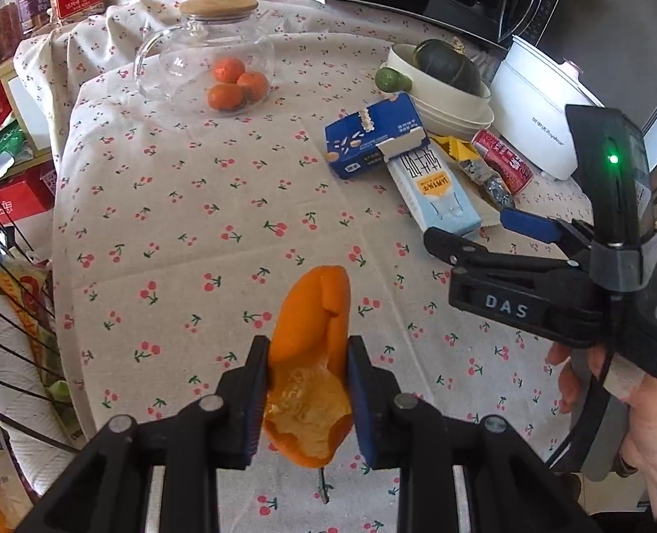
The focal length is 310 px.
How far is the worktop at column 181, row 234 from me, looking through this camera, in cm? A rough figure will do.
approximately 21 centimetres
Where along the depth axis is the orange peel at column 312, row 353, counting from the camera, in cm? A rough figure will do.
approximately 11 centimetres
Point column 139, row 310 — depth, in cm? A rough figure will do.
approximately 17 centimetres
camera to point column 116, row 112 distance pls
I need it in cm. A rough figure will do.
approximately 25 centimetres
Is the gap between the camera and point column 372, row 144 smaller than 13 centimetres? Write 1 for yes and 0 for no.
0
